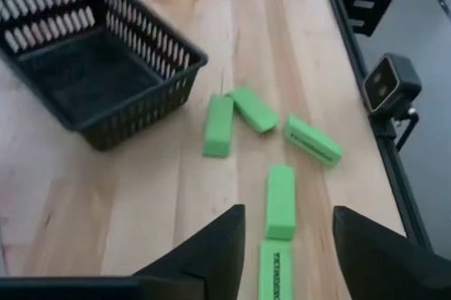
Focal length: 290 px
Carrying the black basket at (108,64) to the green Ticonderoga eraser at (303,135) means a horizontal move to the right in the frame.
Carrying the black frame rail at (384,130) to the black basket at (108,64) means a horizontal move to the left in the frame.
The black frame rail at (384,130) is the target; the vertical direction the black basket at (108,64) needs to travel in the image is down.
